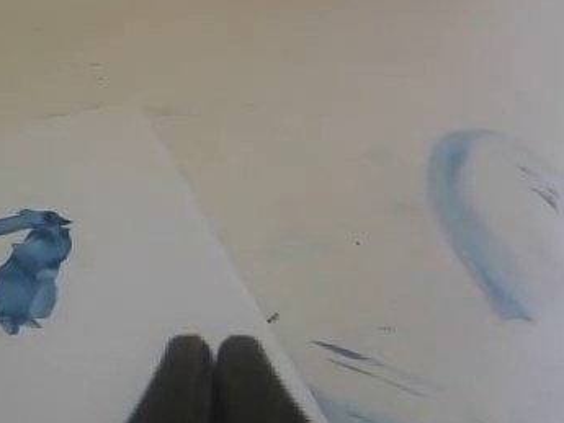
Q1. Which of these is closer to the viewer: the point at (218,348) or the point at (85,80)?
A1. The point at (218,348) sits closer.

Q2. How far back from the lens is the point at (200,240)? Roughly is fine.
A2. Its depth is about 40 cm.

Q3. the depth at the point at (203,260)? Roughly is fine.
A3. The point at (203,260) sits about 39 cm away.

